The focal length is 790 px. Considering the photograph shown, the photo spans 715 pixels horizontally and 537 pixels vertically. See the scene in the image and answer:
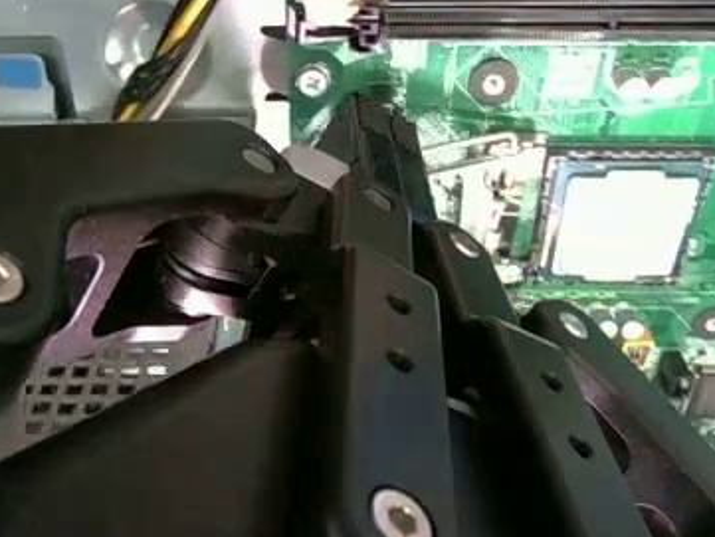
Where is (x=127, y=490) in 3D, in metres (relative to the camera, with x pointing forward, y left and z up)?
(0.065, 0.020, -0.019)

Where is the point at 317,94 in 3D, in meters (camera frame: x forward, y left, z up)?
(0.192, 0.010, 0.042)

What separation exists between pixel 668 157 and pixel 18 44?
0.166m

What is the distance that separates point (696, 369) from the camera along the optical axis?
252 mm

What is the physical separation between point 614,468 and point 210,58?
0.145 m

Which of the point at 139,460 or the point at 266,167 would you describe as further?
the point at 266,167

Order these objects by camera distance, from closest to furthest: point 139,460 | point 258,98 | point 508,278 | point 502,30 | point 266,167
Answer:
point 139,460 < point 266,167 < point 502,30 < point 258,98 < point 508,278

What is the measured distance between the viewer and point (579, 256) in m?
0.217

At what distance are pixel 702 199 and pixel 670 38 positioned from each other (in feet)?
0.157

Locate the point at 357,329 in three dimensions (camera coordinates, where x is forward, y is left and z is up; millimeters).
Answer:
(90, 0, -7)

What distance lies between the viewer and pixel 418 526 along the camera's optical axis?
0.228 ft

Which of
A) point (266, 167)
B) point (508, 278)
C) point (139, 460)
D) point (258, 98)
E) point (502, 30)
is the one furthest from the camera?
point (508, 278)

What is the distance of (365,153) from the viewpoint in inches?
5.87

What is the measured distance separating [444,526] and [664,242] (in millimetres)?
164

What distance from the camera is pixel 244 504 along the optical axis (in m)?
0.071

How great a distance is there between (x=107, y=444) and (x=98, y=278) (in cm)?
3.8

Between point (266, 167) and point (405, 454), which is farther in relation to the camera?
point (266, 167)

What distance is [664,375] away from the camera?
24.8cm

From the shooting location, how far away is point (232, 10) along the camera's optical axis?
0.191 meters

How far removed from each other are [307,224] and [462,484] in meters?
0.051

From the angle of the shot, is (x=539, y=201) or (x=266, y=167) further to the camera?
(x=539, y=201)

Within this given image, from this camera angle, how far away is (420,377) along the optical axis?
89mm

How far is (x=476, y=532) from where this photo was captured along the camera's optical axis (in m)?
0.083
